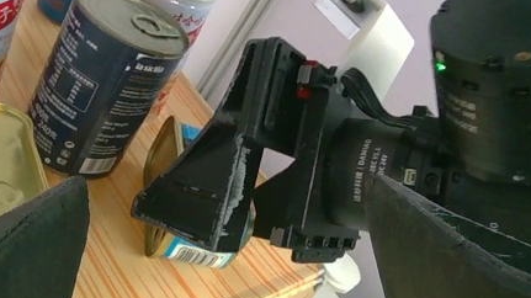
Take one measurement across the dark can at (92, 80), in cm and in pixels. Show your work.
Real span: about 6.8 cm
Edge pixels: (50, 55), (147, 113)
Span in pixels = sqrt((147 - 50)^2 + (113 - 55)^2) = 113 px
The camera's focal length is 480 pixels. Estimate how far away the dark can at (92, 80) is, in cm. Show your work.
Distance = focal length * real span / span in pixels = 480 * 6.8 / 113 = 28.9 cm
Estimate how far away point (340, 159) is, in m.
0.217
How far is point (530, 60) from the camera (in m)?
0.139
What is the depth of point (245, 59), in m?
0.226
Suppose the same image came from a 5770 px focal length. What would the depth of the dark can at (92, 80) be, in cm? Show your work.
Distance = focal length * real span / span in pixels = 5770 * 6.8 / 113 = 347.2 cm
